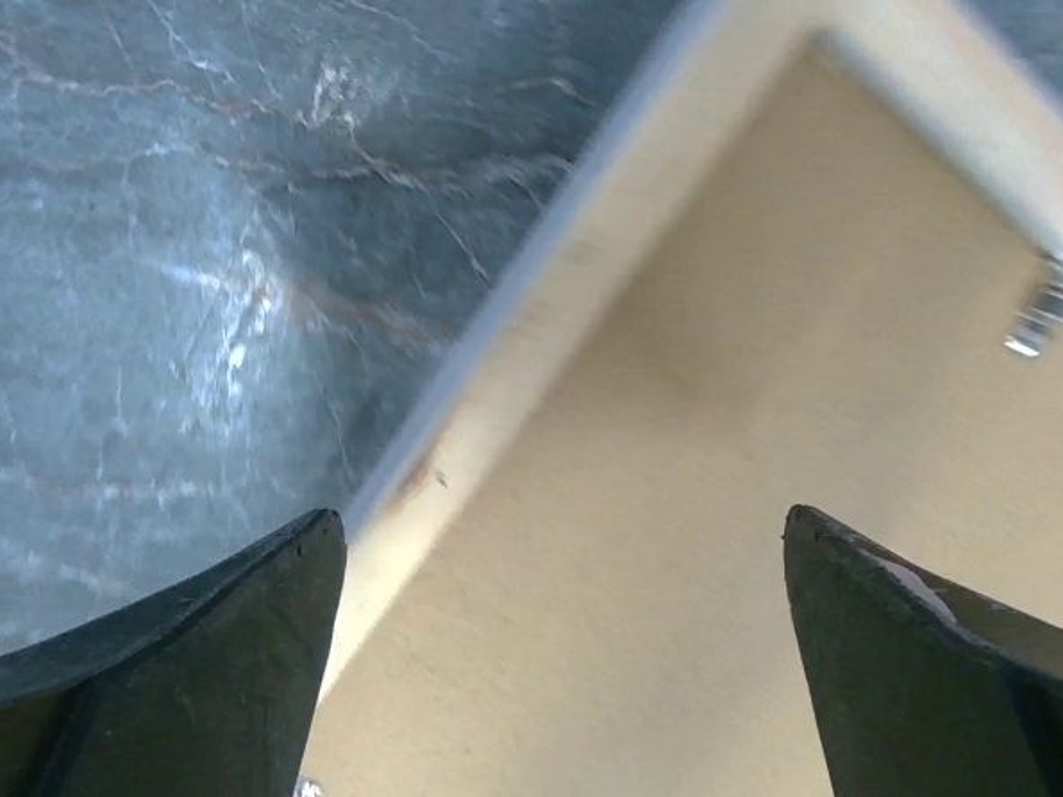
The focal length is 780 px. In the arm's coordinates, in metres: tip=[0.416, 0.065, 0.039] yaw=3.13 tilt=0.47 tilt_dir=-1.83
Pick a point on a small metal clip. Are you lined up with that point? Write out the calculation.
Small metal clip: pixel (1051, 311)
Spot straight below the gripper: (545, 457)
Offset right in the picture ≈ 0.115 m
Offset up in the picture ≈ 0.030 m
Picture right, in the arm's axes = (cos(yaw), sin(yaw)) = (cos(3.13), sin(3.13)) = (-1.000, 0.012)
Picture up, in the arm's axes = (-sin(yaw), cos(yaw)) = (-0.012, -1.000)
Move = offset right · picture right + offset up · picture up = 0.115 · (-1.000, 0.012) + 0.030 · (-0.012, -1.000) = (-0.115, -0.029) m
Goal = tip + move = (0.416, 0.065) + (-0.115, -0.029) = (0.301, 0.036) m
Distance to move = √((-0.115)² + (-0.029)²) = 0.119 m
Lined up (within 0.02 m)? 0.119 ≥ 0.02, so no
